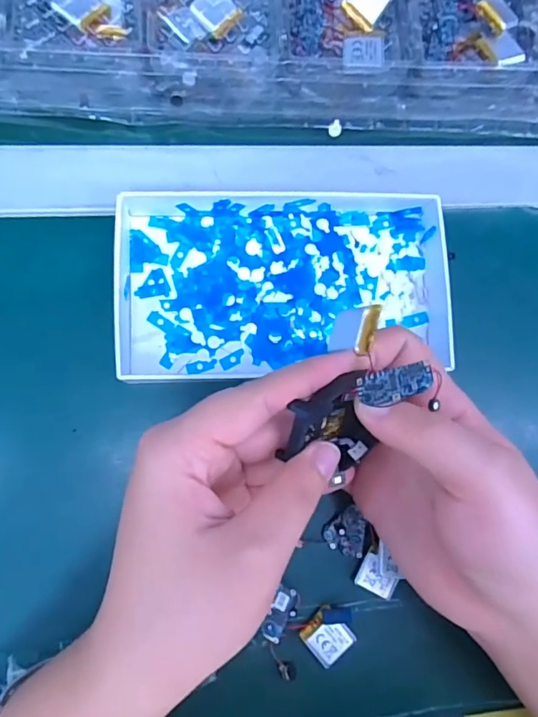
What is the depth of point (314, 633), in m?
0.259
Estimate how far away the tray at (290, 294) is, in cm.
27.8
